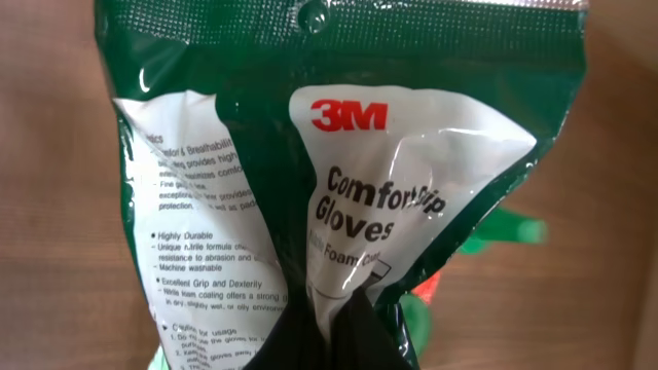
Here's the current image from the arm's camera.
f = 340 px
Q: distance from camera to pixel x=641, y=269? Roughly is fine.
A: 66 cm
Q: How far does the camera sit from pixel x=525, y=216? Roughly is fine.
A: 45 cm
Q: Distance of pixel x=560, y=340 from camera < 40 cm? True or false?
A: False
Q: Can you tell if pixel x=46, y=57 is closer to the camera than pixel x=462, y=342? True or false?
A: True
Q: What's the as-the-crow-flies distance from pixel x=534, y=286 to pixel x=525, y=216? Roughly is fine.
A: 11 cm
